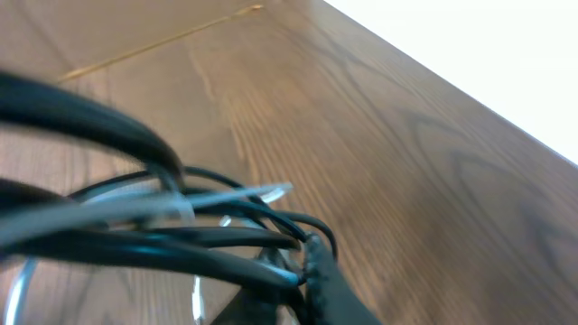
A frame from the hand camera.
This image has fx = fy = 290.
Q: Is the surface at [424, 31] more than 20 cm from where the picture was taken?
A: yep
